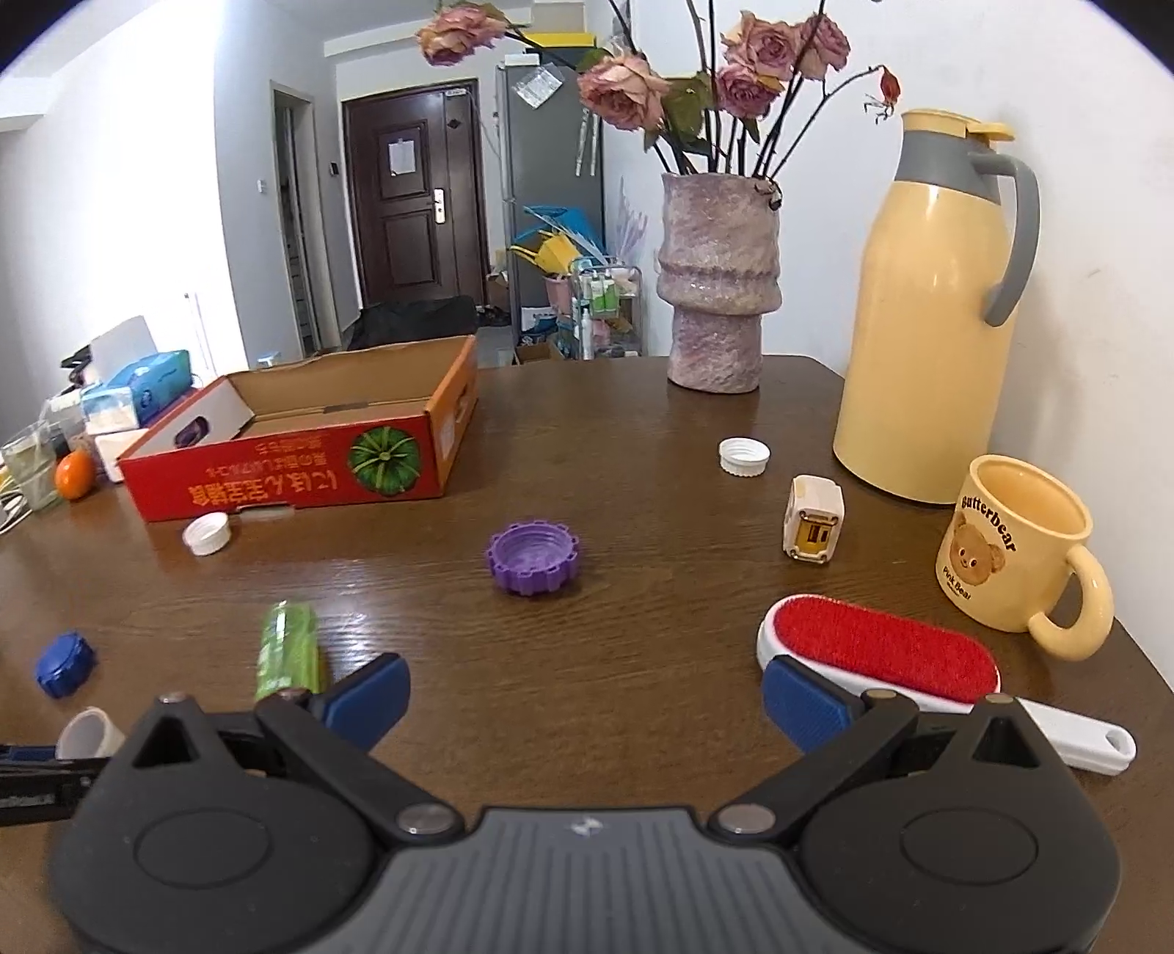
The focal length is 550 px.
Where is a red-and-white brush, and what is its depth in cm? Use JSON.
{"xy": [858, 647], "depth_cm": 23.3}
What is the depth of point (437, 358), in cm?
55.9
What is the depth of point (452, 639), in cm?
28.7
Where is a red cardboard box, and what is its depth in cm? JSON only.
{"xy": [373, 425], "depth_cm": 36.6}
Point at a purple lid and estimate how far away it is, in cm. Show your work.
Pixel: (532, 558)
Opposite edges: (488, 565), (578, 551)
Apparent size = sqrt((578 - 488)^2 + (565 - 551)^2) = 91 px
True size: about 5.2 cm
Distance = focal length * true size / apparent size = 550 * 5.2 / 91 = 31.4 cm
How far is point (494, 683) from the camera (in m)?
0.262
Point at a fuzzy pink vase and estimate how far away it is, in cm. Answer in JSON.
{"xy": [719, 253], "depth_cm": 47.7}
